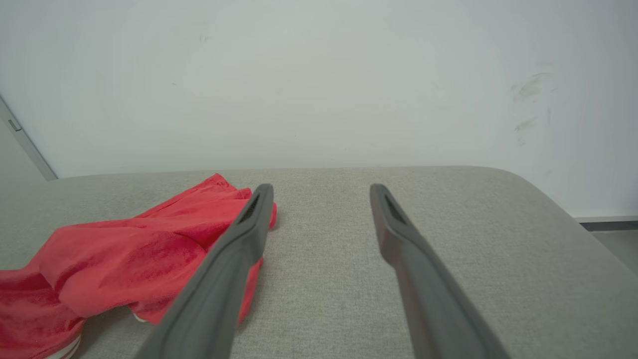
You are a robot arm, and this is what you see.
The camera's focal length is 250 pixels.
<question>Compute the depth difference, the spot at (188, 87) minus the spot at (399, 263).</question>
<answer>20.1 inches.</answer>
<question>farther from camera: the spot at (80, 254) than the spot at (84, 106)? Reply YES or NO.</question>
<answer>NO.</answer>
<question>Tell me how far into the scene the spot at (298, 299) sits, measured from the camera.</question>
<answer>9.9 inches.</answer>
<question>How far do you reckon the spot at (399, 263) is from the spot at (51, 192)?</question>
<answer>28.7 inches.</answer>
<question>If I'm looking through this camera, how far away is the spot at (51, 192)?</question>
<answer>19.4 inches.</answer>
